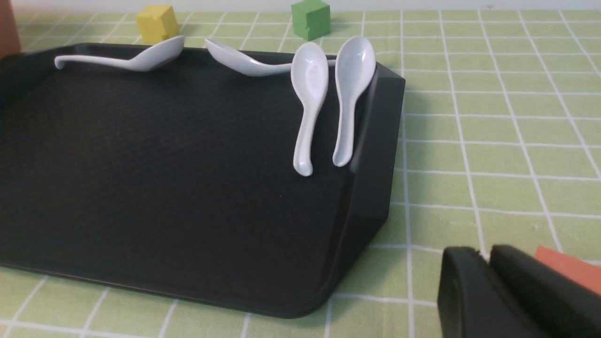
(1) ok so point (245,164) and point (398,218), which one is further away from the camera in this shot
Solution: Point (245,164) is further away.
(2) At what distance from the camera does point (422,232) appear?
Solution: Approximately 11.7 in.
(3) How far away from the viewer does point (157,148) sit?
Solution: Roughly 15.0 in.
